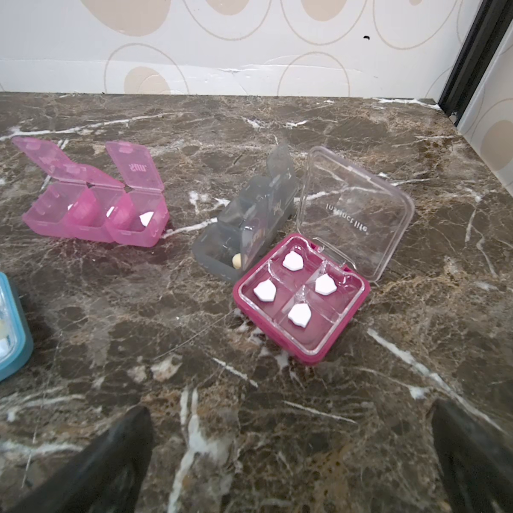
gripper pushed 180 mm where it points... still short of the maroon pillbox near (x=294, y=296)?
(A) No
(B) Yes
(A)
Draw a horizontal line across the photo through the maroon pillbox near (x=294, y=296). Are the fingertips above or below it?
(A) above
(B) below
(B)
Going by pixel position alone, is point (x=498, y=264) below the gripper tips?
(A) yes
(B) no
(B)
